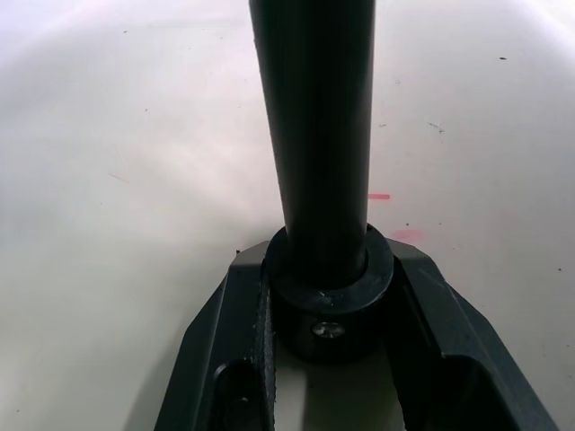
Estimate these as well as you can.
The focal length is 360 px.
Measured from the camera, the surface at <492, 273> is 3.9in away.
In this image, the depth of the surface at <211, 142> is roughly 5.7in.
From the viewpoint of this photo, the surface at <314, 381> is 3.3in away.
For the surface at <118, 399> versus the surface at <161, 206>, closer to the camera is the surface at <118, 399>.
